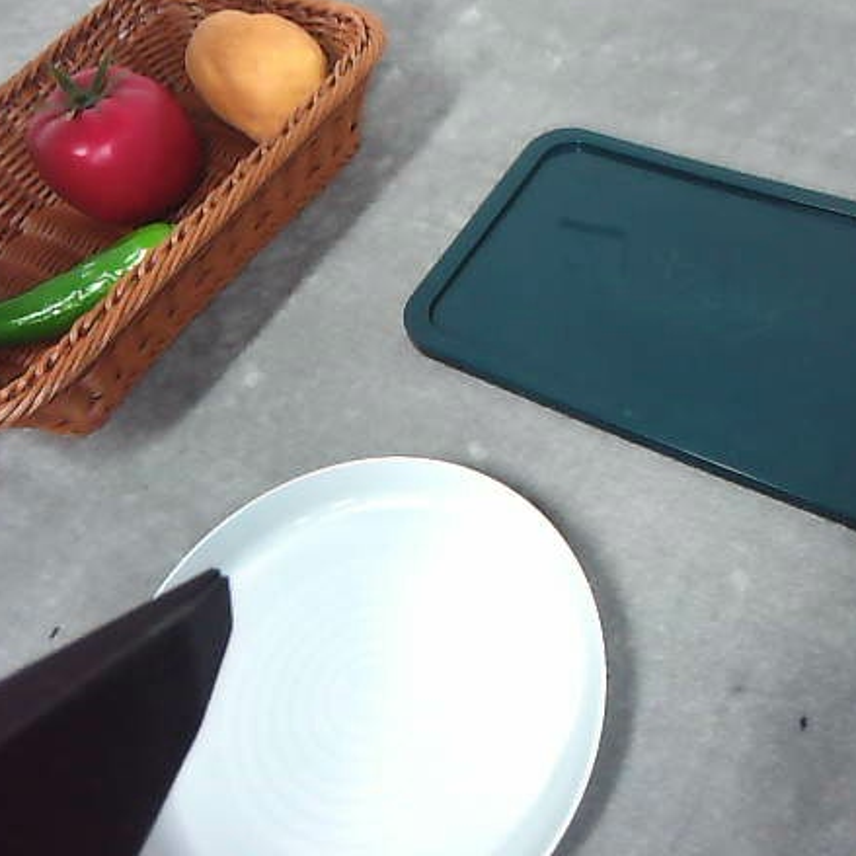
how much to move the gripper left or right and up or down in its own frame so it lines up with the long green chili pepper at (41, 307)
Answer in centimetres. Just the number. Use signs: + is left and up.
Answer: (24.3, -4.5)
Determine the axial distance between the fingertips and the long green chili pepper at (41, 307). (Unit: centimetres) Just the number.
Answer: 30.1
